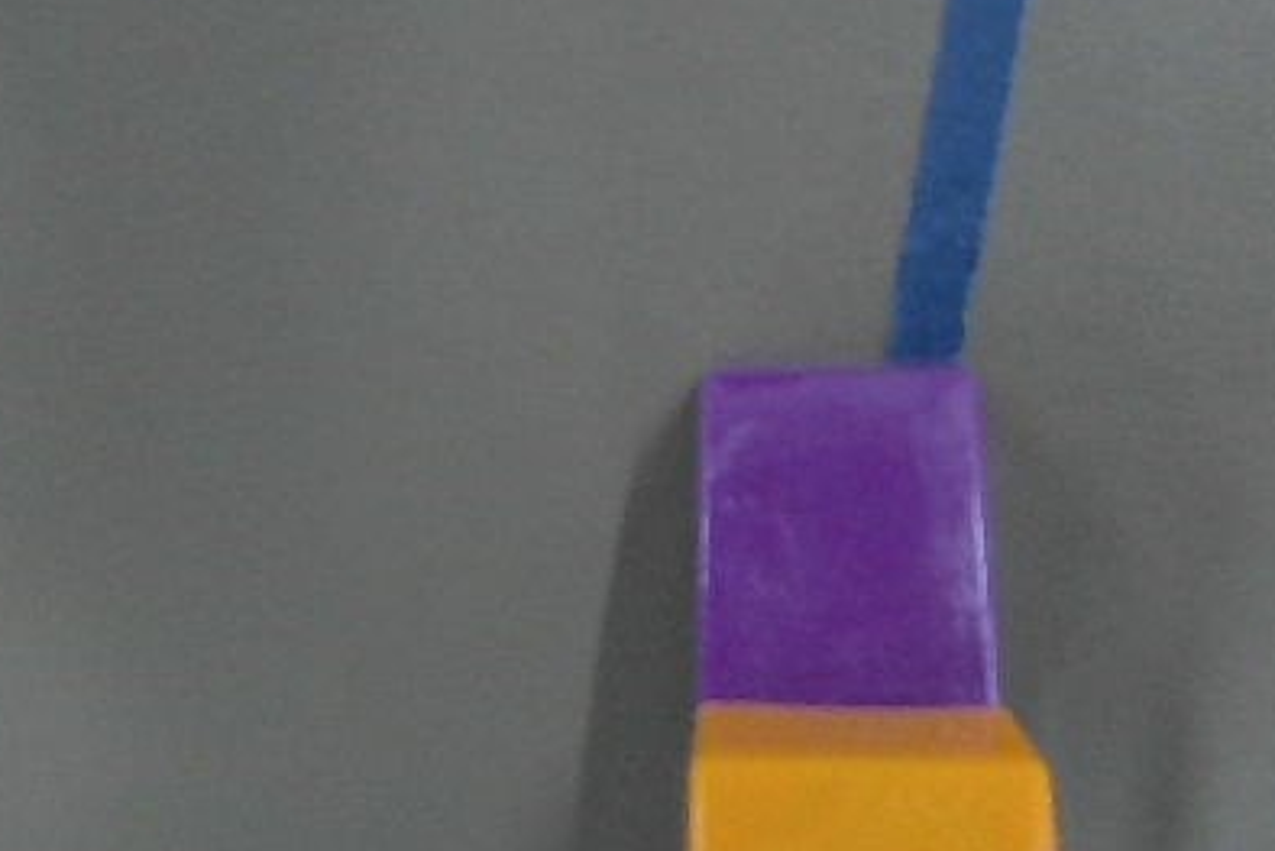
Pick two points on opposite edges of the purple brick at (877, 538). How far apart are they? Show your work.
Real size ≈ 3.2 cm
Opposite edges: (700, 538), (988, 538)
Apparent size = 988 - 700 = 288 px
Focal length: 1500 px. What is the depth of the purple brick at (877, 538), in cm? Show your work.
Depth = focal length · real size / apparent size = 1500 · 3.2 / 288 = 16.7 cm
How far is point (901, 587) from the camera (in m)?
0.163
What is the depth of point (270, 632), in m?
0.188
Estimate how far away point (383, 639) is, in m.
0.187
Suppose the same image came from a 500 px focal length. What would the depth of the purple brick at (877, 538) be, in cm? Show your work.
Depth = focal length · real size / apparent size = 500 · 3.2 / 288 = 5.6 cm
